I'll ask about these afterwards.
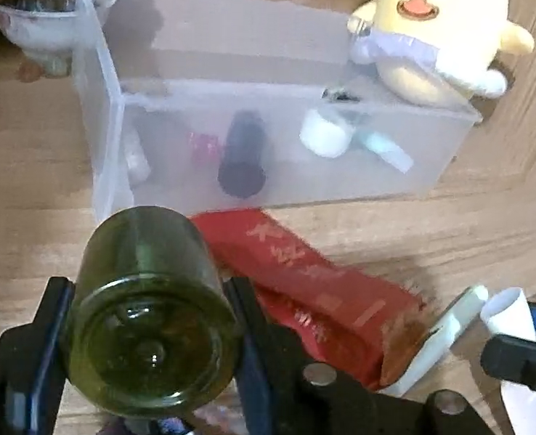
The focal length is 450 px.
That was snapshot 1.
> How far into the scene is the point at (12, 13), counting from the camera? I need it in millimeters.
255 mm.
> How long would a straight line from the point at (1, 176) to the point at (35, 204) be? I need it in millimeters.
31 mm.
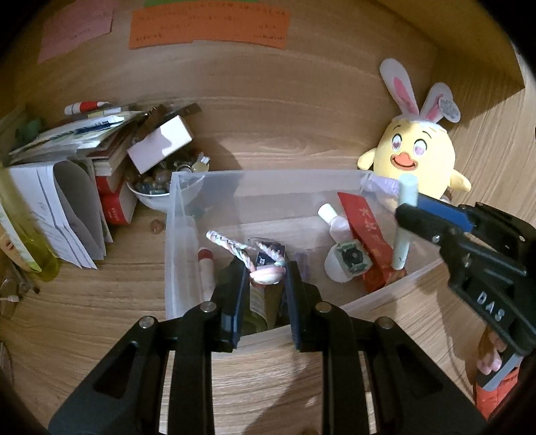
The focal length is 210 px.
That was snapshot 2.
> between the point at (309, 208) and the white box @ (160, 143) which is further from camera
The point at (309, 208).
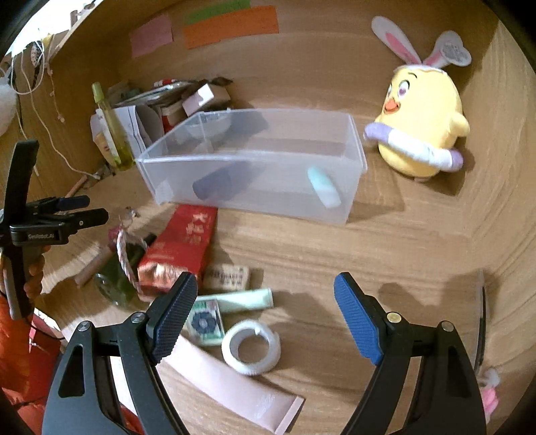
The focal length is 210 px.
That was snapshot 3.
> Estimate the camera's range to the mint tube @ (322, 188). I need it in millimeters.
184 mm.
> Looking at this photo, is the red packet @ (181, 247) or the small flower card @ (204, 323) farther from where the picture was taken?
The red packet.
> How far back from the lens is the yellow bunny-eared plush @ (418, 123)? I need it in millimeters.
178 mm.
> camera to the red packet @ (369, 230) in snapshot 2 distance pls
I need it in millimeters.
206 mm.
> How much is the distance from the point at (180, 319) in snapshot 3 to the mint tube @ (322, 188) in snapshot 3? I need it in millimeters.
157 mm.
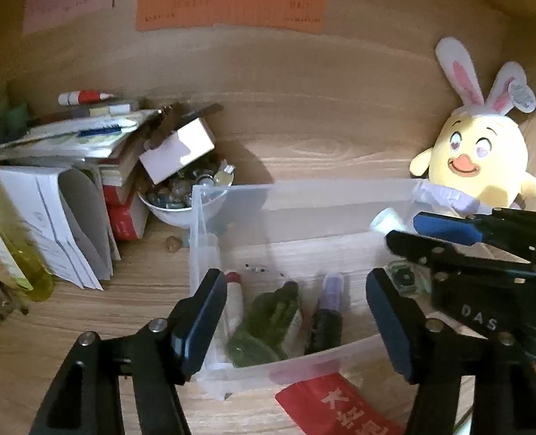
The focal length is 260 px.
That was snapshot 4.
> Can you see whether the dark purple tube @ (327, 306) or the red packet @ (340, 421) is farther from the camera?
The dark purple tube.
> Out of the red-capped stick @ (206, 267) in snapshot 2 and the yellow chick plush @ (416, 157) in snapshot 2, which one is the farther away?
The yellow chick plush.
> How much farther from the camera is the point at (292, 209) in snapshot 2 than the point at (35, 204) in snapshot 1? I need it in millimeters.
53 mm.
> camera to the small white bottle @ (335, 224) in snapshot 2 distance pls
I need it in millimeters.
248 mm.
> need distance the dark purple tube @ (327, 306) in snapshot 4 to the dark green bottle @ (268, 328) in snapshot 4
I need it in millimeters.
66 mm.
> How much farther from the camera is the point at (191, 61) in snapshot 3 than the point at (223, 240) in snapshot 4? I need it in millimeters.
62 mm.
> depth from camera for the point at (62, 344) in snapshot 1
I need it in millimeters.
87 mm.
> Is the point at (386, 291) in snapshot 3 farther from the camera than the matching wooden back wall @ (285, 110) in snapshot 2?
No.
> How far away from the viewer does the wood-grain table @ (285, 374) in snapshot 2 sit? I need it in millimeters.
133 mm.
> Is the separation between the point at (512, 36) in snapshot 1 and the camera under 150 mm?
No.
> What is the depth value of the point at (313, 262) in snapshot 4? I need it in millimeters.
270 mm.
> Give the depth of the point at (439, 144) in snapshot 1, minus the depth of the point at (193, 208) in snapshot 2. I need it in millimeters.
78 mm.
